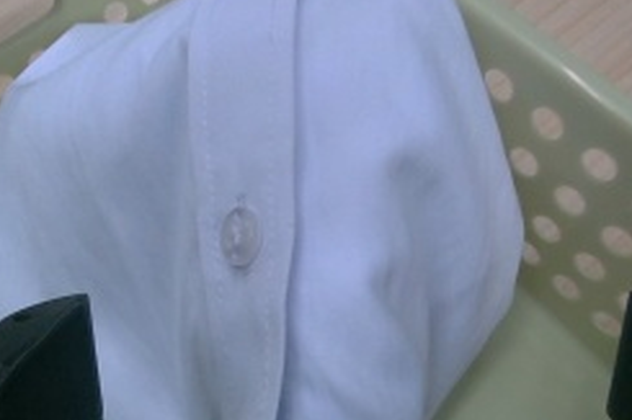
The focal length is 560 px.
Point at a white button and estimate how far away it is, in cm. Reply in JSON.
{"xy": [241, 235], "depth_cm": 10.4}
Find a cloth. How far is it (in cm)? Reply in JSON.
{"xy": [241, 179], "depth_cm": 10.6}
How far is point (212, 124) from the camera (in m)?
0.112
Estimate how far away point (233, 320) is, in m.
0.103
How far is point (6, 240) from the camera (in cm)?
15.8
